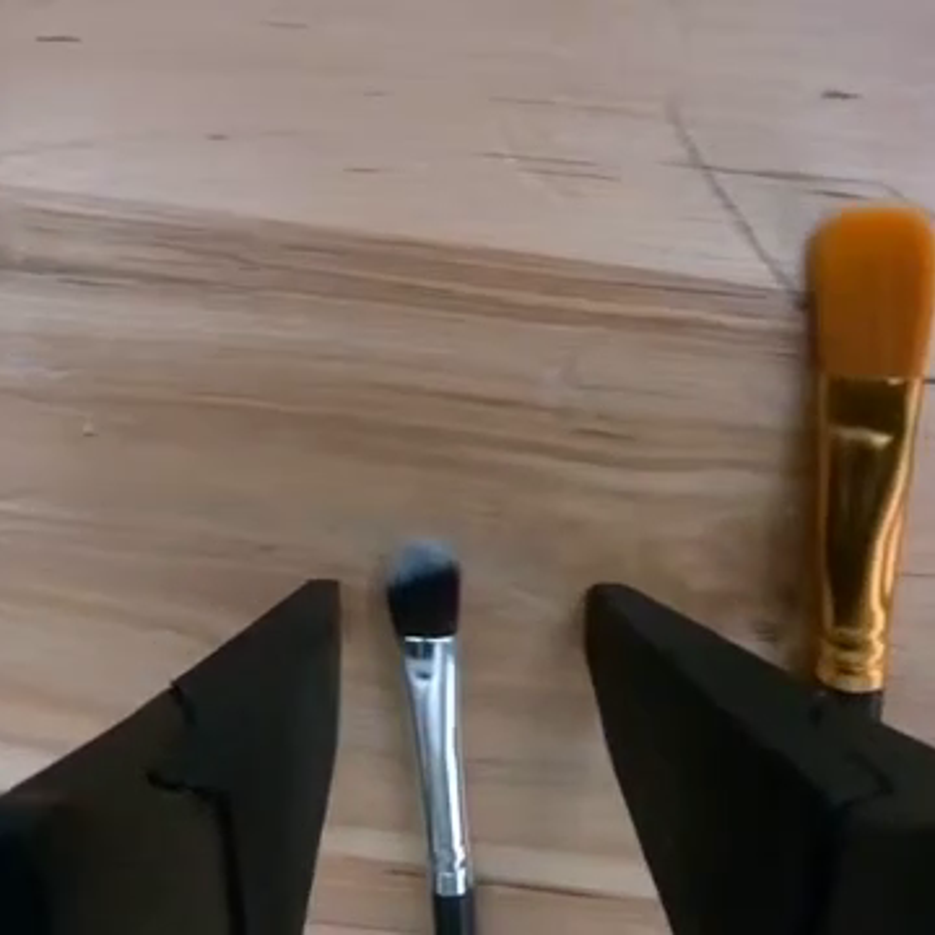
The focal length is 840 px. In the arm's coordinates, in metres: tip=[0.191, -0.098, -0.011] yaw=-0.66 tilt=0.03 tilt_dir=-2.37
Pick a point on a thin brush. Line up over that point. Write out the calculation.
Thin brush: at (422, 588)
Going straight down, the gripper lands at: (467, 621)
Error right in the picture ≈ -0.006 m
Error up in the picture ≈ 0.005 m
Picture right, in the arm's axes = (cos(yaw), sin(yaw)) = (cos(-0.66), sin(-0.66)) = (0.790, -0.613)
Picture up, in the arm's axes = (-sin(yaw), cos(yaw)) = (0.613, 0.790)
Move = error right * picture right + error up * picture up = -0.006 * (0.790, -0.613) + 0.005 * (0.613, 0.790) = (-0.002, 0.008) m
New position = tip + move = (0.191, -0.098) + (-0.002, 0.008) = (0.189, -0.090) m
Length of the move = sqrt((-0.002)^2 + 0.008^2) = 0.008 m
Already lined up (within 0.02 m)? 0.008 < 0.02, so yes
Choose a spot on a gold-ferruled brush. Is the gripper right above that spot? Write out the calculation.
Gold-ferruled brush: at (871, 261)
Going straight down, the gripper lands at: (467, 621)
Error right in the picture ≈ 0.041 m
Error up in the picture ≈ 0.046 m
Picture right, in the arm's axes = (cos(yaw), sin(yaw)) = (cos(-0.66), sin(-0.66)) = (0.790, -0.613)
Picture up, in the arm's axes = (-sin(yaw), cos(yaw)) = (0.613, 0.790)
Move = error right * picture right + error up * picture up = 0.041 * (0.790, -0.613) + 0.046 * (0.613, 0.790) = (0.061, 0.011) m
New position = tip + move = (0.191, -0.098) + (0.061, 0.011) = (0.252, -0.087) m
Length of the move = sqrt(0.061^2 + 0.011^2) = 0.062 m
Lined up (within 0.02 m)? 0.062 >= 0.02, so no
